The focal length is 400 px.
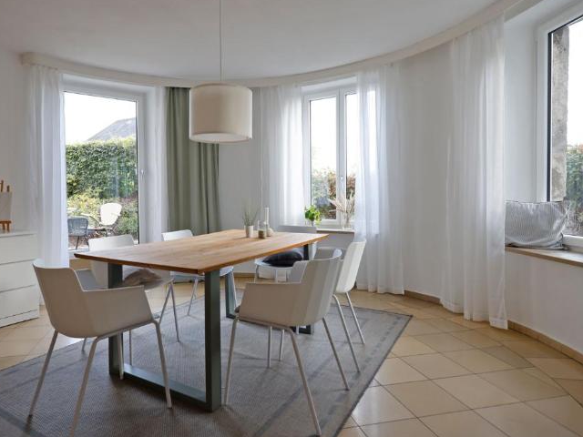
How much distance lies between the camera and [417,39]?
3.95 metres

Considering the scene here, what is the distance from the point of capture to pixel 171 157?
5.10 meters

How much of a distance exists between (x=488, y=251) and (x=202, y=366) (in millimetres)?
2456

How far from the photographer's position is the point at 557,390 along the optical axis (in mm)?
2508

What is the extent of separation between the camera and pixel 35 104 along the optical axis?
3.80 m

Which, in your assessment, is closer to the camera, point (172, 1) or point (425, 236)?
point (172, 1)

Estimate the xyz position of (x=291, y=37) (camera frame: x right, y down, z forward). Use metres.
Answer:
(-0.02, -1.70, 3.73)

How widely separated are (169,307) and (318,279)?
248 cm

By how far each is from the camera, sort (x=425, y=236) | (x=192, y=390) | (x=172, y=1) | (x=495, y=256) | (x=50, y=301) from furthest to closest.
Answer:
(x=425, y=236) > (x=495, y=256) > (x=172, y=1) > (x=192, y=390) > (x=50, y=301)

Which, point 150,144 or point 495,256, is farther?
point 150,144

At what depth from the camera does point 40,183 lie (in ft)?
12.7

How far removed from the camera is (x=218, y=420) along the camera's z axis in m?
2.03

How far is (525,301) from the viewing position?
11.1ft

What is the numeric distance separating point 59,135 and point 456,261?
166 inches

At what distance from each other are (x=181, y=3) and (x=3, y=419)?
2.87m

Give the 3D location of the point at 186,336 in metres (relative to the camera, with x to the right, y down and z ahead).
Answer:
(-0.86, 0.94, 3.20)

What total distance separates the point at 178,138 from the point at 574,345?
14.5ft

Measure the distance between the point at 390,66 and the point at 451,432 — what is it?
11.7 feet

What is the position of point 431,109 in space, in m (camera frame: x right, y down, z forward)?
(1.37, -1.10, 4.16)

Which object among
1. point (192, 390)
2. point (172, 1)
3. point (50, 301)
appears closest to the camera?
point (50, 301)

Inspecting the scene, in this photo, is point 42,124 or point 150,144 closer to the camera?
point 42,124

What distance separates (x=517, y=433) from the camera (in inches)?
80.9

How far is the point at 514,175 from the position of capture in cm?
363
